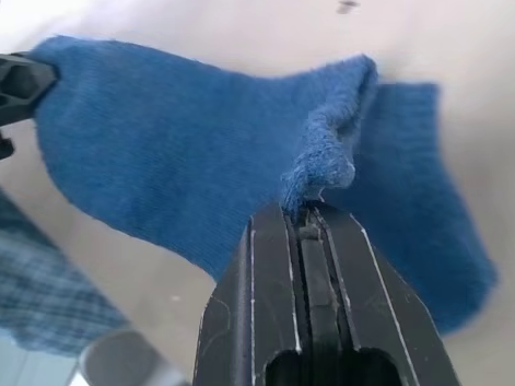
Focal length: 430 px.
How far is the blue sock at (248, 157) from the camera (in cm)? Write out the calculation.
Real size: about 16.3 cm
Endpoints: (37, 110), (462, 206)
Size in pixels = sqrt((462 - 37)^2 + (206 - 110)^2) = 436 px
Distance from the camera = focal length * real size / size in pixels = 430 * 16.3 / 436 = 16.1 cm
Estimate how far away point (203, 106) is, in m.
0.17
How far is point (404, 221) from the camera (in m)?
0.13
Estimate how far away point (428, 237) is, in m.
0.13
